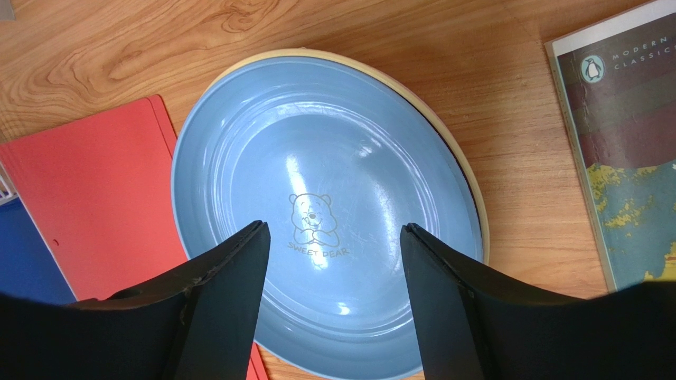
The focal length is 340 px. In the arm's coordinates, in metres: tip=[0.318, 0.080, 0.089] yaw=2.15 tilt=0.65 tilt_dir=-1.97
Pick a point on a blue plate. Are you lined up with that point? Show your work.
Blue plate: pixel (318, 214)
Going straight down, the gripper lands at: (368, 189)
Gap right in the image ≈ -0.033 m
Gap up in the image ≈ -0.021 m
Image right, in the arm's axes = (cos(yaw), sin(yaw)) = (cos(2.15), sin(2.15)) = (-0.547, 0.837)
Image up, in the arm's axes = (-sin(yaw), cos(yaw)) = (-0.837, -0.547)
Move = gap right × image right + gap up × image up = -0.033 × (-0.547, 0.837) + (-0.021) × (-0.837, -0.547) = (0.036, -0.016) m
Goal = tip + move = (0.318, 0.080) + (0.036, -0.016) = (0.354, 0.064) m
Distance to move = √(0.036² + (-0.016)²) = 0.039 m
Lined up (within 0.02 m)? 0.039 ≥ 0.02, so no
